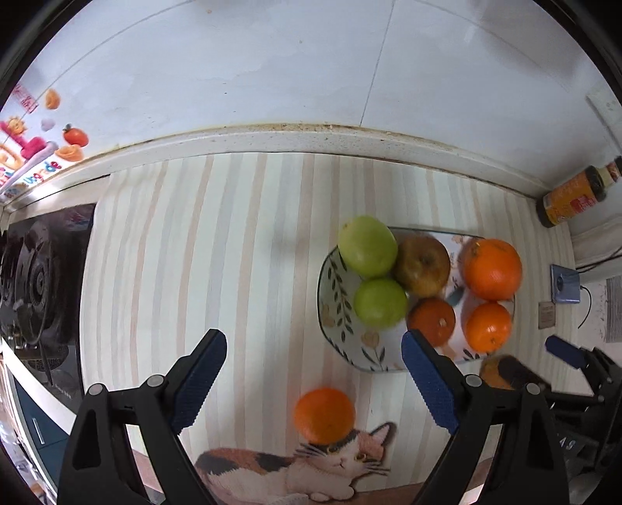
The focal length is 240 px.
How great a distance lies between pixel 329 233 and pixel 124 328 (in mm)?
306

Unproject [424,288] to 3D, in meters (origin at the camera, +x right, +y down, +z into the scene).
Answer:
(0.106, 0.023, 0.209)

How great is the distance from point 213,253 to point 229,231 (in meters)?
0.033

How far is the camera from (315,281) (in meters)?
0.265

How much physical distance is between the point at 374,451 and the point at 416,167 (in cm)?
38.7

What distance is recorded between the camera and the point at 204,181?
28.6cm

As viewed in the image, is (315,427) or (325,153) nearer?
(315,427)

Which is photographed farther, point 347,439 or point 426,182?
point 426,182

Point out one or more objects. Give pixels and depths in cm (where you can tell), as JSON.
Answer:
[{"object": "reddish apple", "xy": [491, 373], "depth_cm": 21.8}, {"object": "loose orange", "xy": [324, 416], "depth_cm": 19.1}, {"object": "gas stove", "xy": [35, 280]}, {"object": "floral plate", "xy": [331, 283], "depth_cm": 24.5}, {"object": "brown-red apple", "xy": [423, 266], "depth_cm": 20.7}]

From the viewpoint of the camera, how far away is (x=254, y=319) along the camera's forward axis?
25.4cm

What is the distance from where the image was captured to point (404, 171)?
0.297m

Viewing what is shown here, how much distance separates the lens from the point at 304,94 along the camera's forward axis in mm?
211

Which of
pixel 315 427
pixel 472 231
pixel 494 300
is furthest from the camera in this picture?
pixel 472 231

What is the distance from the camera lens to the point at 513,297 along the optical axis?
238mm

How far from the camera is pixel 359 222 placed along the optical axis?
0.209m

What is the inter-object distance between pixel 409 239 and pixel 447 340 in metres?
0.109

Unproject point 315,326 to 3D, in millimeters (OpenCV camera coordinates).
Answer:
(3, 69, 255)

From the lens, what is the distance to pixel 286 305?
10.19 inches
